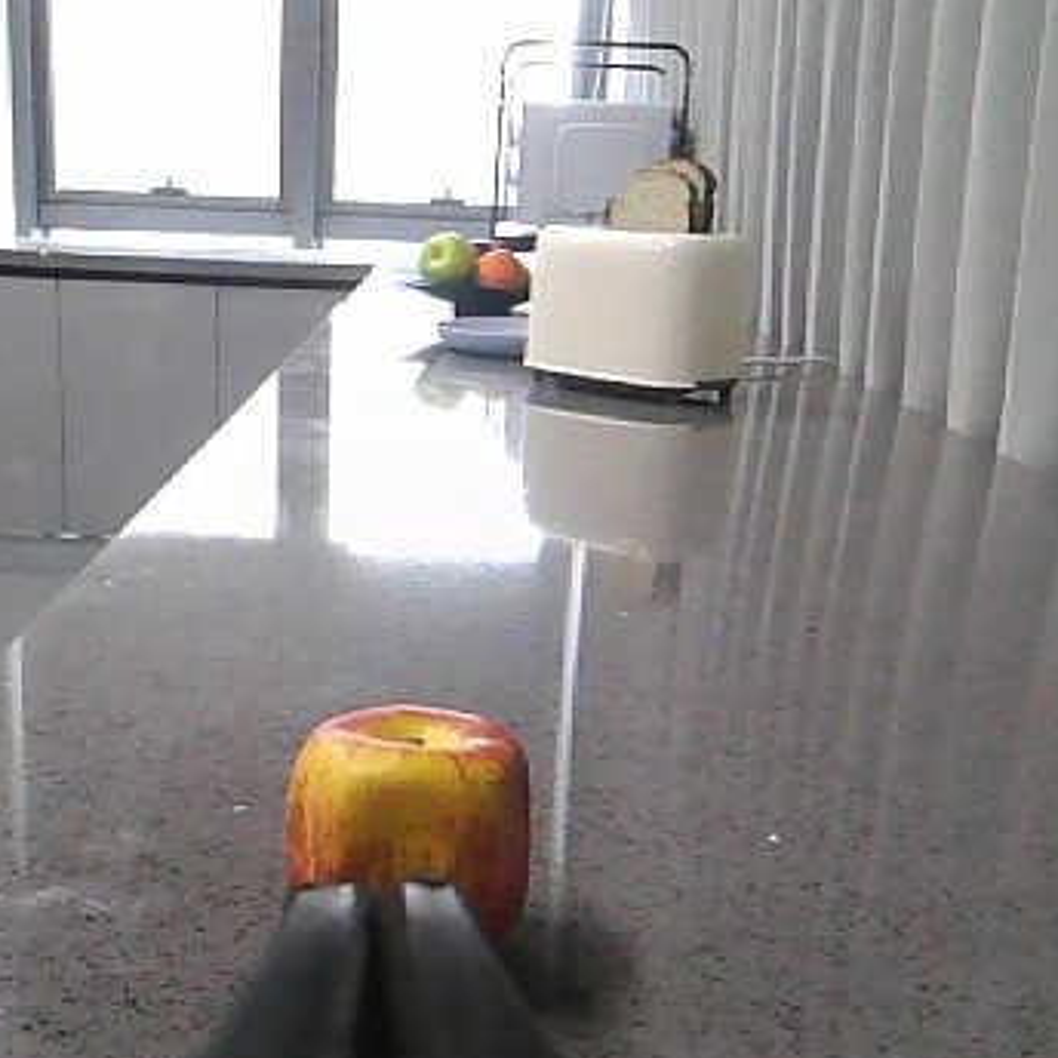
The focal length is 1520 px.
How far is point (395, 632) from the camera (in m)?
0.722
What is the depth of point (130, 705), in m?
0.613
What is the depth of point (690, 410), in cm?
149.9
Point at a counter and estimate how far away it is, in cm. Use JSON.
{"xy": [933, 967], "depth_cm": 41.8}
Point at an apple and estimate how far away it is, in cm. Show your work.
Pixel: (410, 813)
Endpoints: (291, 780), (530, 837)
Span in pixels = √((530 - 291)² + (837 - 780)²) = 246 px
Physical span ≈ 6.5 cm
Distance from the camera = focal length · physical span / span in pixels = 1520 · 6.5 / 246 = 40.2 cm
